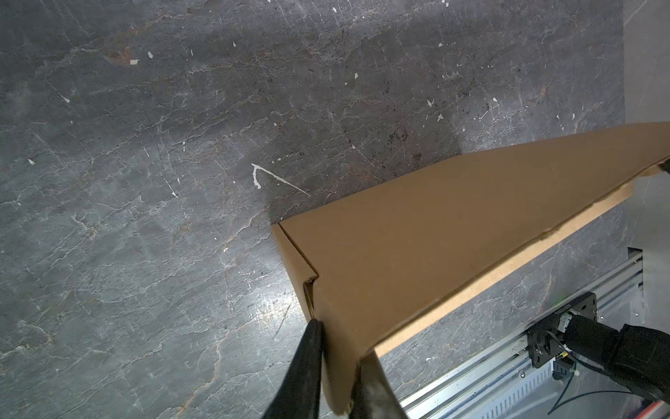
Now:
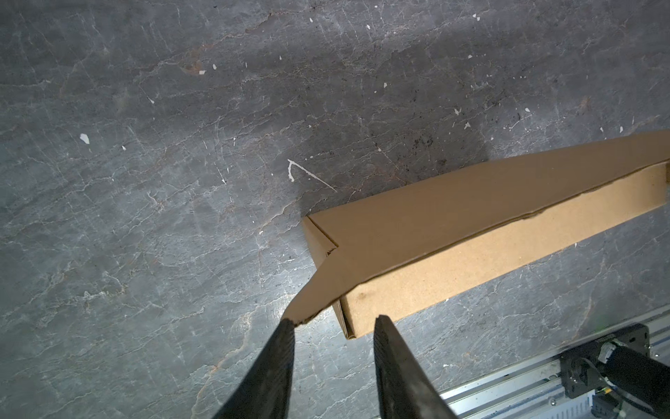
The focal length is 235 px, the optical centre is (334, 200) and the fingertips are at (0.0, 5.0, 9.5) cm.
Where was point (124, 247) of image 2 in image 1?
[46, 287]
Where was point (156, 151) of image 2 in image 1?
[79, 163]
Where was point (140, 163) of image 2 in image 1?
[57, 180]
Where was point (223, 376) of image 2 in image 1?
[192, 416]
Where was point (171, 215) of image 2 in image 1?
[108, 241]
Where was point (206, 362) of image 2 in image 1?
[170, 404]
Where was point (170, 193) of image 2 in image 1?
[104, 215]
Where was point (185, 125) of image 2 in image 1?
[116, 129]
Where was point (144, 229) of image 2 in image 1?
[72, 262]
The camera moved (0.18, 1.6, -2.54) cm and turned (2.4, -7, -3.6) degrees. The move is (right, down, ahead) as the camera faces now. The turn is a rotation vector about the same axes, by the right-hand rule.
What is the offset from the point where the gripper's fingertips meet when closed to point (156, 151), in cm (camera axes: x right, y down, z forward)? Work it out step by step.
Same point in image 1: (79, 163)
Lens distortion: small
With the camera's turn undone = (79, 163) rotated by (-2.4, 7, 3.6) degrees = (138, 163)
Shift in x = 138 − 156 = -18 px
Pixels from centre = 138 − 334 = -196 px
Depth = (focal length × move right − pixels from centre × move ahead) ÷ shift = (235 × 0.18 − (-196) × (-2.54)) ÷ (-18) = (42.3 − 497.84) ÷ (-18) = -455.54 ÷ (-18) = 25.3 cm
Right of the camera ≈ -19.2 cm
Down from the camera ≈ -5.0 cm
From the fingertips = (right, down, depth) − fingertips = (-19.2, -5.0, 25.3) − (0.0, 5.0, 9.5) = (-19.2, -10.0, 15.8) cm
Would the fingertips close on that exact spot? no
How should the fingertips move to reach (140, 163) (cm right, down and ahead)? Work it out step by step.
Same point in image 1: (57, 180)
Lens distortion: small
With the camera's turn undone = (57, 180) rotated by (-2.4, 7, 3.6) degrees = (119, 177)
Shift in x = 119 − 140 = -21 px
Pixels from centre = 119 − 334 = -215 px
Depth = (focal length × move right − pixels from centre × move ahead) ÷ shift = (235 × 0.18 − (-215) × (-2.54)) ÷ (-21) = (42.3 − 546.1) ÷ (-21) = -503.8 ÷ (-21) = 24.0 cm
Right of the camera ≈ -19.9 cm
Down from the camera ≈ -3.5 cm
From the fingertips = (right, down, depth) − fingertips = (-19.9, -3.5, 24.0) − (0.0, 5.0, 9.5) = (-19.9, -8.5, 14.5) cm
Would the fingertips close on that exact spot? no
